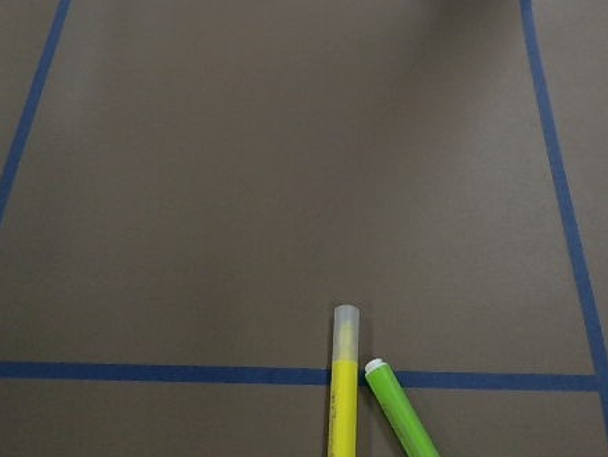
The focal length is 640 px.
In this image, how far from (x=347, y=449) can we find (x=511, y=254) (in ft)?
0.554

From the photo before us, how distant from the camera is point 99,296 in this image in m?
0.431

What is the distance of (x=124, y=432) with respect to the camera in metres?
0.391

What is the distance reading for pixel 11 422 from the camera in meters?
0.396

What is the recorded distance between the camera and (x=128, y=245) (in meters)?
0.447

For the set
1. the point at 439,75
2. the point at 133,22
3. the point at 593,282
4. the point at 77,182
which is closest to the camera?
the point at 593,282

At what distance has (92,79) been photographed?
516 mm

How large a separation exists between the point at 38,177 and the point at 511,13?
40.4cm

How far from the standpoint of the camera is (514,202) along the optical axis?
45.3 cm

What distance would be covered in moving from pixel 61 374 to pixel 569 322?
1.050 ft

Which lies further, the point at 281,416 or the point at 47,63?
the point at 47,63

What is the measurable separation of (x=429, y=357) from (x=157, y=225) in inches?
8.03

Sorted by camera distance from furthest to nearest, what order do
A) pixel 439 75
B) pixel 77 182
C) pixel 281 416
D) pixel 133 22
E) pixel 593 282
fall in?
pixel 133 22
pixel 439 75
pixel 77 182
pixel 593 282
pixel 281 416

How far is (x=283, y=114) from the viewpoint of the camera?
494 mm

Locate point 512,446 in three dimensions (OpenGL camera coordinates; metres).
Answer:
(0.122, -0.127, -0.379)

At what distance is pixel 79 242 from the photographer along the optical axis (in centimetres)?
45.0

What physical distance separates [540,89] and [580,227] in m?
0.123

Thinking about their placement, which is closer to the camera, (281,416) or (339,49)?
(281,416)

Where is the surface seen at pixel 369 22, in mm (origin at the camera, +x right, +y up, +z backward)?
(56, 175, -537)

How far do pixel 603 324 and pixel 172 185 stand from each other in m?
0.307

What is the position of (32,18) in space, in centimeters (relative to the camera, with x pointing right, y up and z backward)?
(-23.1, 17.9, -55.0)

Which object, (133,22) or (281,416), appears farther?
(133,22)

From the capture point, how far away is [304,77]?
1.678ft
